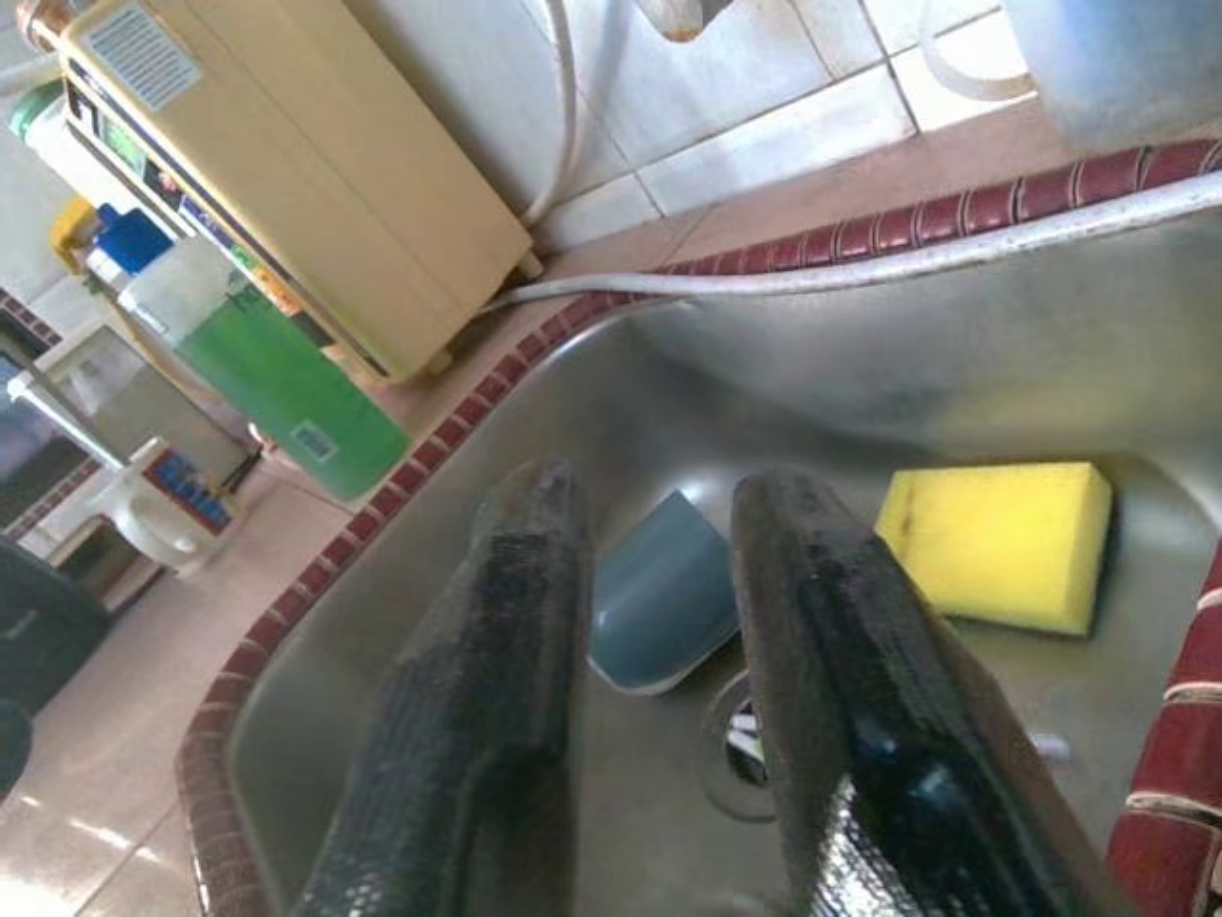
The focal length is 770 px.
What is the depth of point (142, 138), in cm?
45.9
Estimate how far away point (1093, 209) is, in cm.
22.4
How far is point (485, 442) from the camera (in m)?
0.479
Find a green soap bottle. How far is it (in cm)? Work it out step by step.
Position in the image: (210, 314)
Opposite edges: (153, 262), (383, 472)
Apparent size = sqrt((383 - 153)^2 + (472 - 262)^2) = 311 px
Real size ≈ 17.0 cm
Depth = focal length * real size / apparent size = 770 * 17.0 / 311 = 42.1 cm
